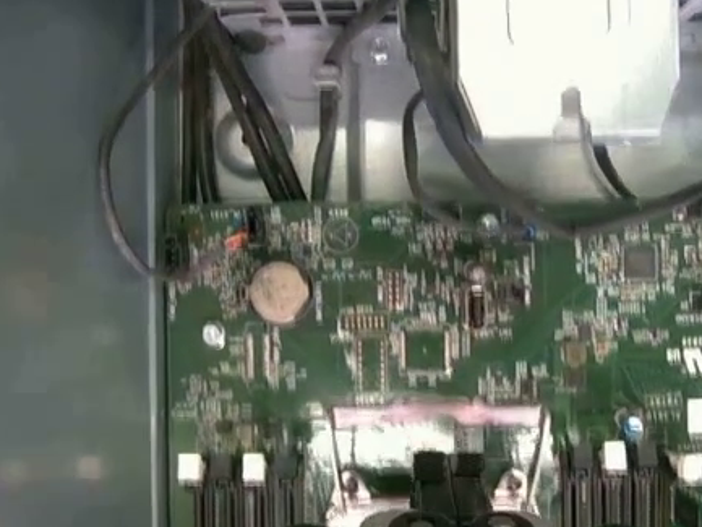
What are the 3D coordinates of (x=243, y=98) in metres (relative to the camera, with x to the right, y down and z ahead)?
(-0.038, -0.059, 0.228)

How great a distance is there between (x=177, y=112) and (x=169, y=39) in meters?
0.026

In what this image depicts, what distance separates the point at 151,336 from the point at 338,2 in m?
0.125

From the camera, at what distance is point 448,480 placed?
0.475 feet

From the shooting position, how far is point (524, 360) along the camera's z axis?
21.7 cm

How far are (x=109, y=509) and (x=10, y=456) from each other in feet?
0.184

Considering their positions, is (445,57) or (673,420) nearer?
(445,57)

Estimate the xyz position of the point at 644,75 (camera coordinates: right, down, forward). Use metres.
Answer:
(0.063, -0.040, 0.131)

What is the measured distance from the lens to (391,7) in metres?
0.195

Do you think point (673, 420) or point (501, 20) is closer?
point (501, 20)

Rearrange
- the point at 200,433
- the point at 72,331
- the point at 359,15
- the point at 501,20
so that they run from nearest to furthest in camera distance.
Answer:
the point at 501,20, the point at 72,331, the point at 359,15, the point at 200,433

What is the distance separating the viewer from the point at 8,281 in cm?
14.3

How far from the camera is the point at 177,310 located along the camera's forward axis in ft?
0.743

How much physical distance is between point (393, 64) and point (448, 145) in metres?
0.088

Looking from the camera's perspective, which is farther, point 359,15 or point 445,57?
point 359,15

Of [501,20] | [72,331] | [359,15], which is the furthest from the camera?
[359,15]

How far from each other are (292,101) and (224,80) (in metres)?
0.025

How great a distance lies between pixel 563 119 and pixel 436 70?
31mm

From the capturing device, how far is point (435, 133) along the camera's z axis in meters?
0.230

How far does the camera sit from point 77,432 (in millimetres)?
175

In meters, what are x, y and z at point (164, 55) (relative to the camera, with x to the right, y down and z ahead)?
(-0.058, -0.064, 0.201)

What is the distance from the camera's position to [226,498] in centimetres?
22.4

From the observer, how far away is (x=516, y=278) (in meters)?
0.216
